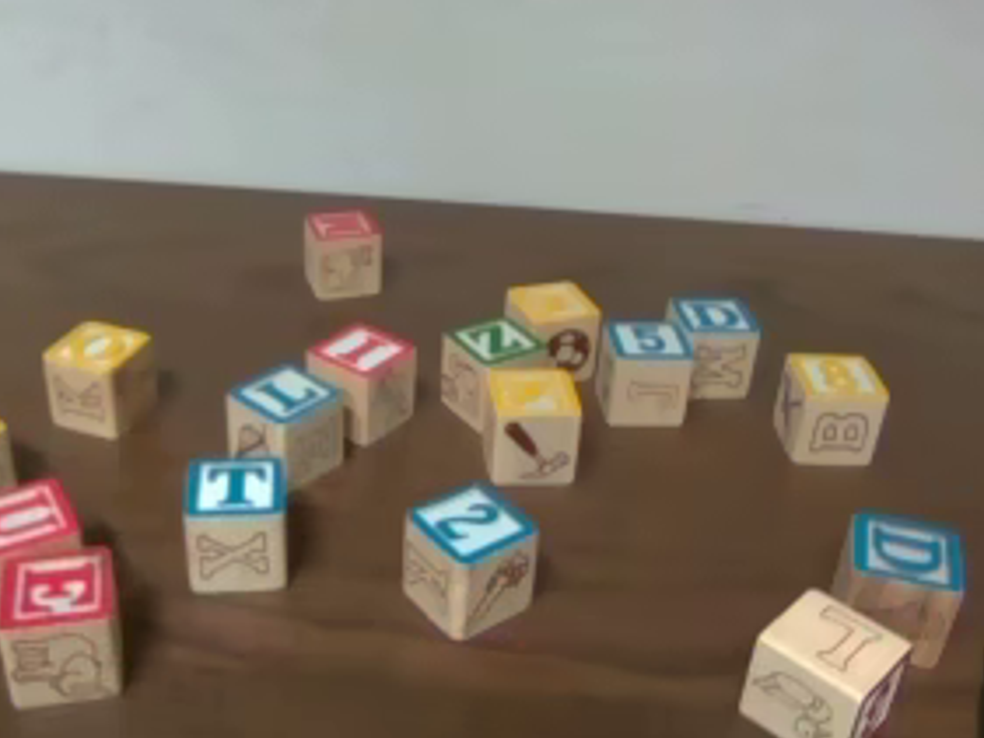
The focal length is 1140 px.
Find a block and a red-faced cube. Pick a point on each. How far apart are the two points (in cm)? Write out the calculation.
Block: pixel (470, 536), depth ≈ 33.3 cm
Red-faced cube: pixel (362, 362), depth ≈ 41.5 cm
Difference in the image plane ≈ 6.3 cm
Depth difference = 41.5 − 33.3 = 8.2 cm
Straight-line distance = √(difference in the image plane² + depth difference²) = √(6.3² + 8.2²) = 10.3 cm
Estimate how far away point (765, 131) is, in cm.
58.4
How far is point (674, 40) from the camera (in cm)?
56.7
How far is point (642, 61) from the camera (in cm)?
57.3
